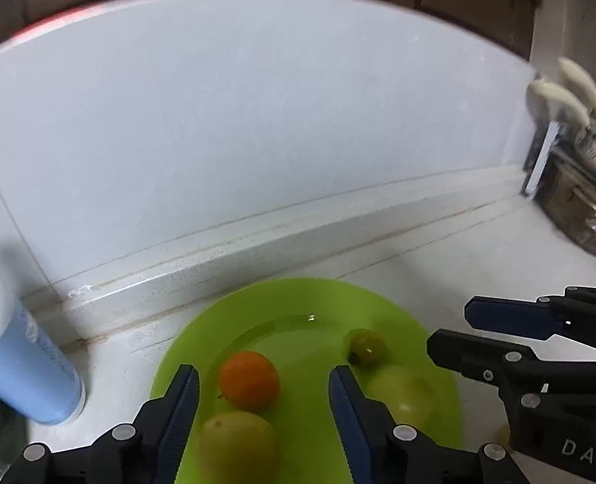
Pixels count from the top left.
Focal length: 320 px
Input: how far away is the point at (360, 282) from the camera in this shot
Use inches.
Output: 12 inches
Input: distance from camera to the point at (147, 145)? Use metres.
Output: 0.19 metres
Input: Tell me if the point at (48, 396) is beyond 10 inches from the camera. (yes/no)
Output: no
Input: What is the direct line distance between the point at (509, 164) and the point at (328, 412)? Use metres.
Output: 0.51 metres
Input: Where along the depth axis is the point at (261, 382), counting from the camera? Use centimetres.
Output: 18 centimetres
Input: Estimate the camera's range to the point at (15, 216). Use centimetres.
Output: 15 centimetres
